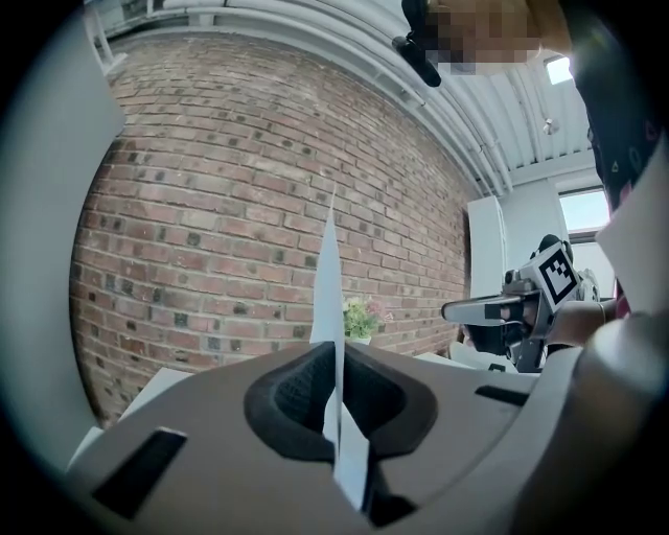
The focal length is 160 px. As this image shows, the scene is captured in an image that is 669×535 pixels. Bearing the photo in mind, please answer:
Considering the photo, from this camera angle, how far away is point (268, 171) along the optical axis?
477mm

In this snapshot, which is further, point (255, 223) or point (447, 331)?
point (447, 331)

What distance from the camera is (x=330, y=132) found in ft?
1.980

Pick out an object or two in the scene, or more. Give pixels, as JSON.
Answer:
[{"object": "sheet", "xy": [331, 273]}]

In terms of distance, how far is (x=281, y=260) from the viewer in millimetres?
493

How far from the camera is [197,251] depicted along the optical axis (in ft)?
1.230

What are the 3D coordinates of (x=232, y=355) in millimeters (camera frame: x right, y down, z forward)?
(-318, 279, 403)

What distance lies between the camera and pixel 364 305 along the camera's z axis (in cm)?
42.1

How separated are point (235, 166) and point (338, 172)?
393mm

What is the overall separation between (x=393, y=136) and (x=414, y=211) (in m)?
0.531

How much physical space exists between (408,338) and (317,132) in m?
1.113

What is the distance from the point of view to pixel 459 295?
1.149 metres

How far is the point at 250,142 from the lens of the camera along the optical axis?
0.444m

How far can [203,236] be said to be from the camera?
38.4cm

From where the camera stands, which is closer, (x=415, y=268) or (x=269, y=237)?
(x=269, y=237)

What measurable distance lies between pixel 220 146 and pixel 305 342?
0.746m

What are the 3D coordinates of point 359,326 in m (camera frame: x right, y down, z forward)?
(0.063, 0.160, 0.402)

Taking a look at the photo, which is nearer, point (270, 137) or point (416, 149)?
point (270, 137)
